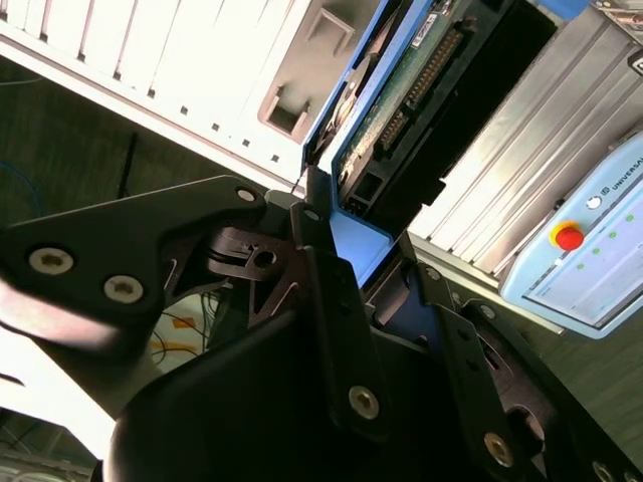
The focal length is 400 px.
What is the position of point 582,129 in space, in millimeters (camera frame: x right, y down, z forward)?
(316, -133, 474)

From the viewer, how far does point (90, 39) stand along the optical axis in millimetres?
425

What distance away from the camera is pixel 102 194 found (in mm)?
1428

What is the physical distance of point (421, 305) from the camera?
0.367 feet

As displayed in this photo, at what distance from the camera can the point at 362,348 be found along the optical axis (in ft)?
0.252

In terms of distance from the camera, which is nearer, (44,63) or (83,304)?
(83,304)

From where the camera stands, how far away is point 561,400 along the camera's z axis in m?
0.097

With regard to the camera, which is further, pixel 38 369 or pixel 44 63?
pixel 44 63

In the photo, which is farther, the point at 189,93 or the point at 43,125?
the point at 43,125

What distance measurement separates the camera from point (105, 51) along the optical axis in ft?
1.417

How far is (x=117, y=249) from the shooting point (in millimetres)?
74

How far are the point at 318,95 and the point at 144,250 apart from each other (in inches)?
15.97

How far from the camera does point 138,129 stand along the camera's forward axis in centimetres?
129.8

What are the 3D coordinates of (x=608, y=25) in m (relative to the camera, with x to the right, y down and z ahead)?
(0.304, -0.226, 0.416)

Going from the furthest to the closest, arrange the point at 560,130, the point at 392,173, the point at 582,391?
the point at 582,391 > the point at 560,130 > the point at 392,173

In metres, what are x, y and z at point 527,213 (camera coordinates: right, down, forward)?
(0.281, -0.035, 0.534)

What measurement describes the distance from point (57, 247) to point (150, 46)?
0.439m

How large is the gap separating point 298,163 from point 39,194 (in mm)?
1365

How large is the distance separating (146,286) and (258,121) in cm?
42.7

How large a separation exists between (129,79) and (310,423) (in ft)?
1.596

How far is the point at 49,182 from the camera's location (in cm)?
140.6

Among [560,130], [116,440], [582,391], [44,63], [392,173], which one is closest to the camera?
[116,440]

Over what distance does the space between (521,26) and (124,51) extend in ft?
1.477
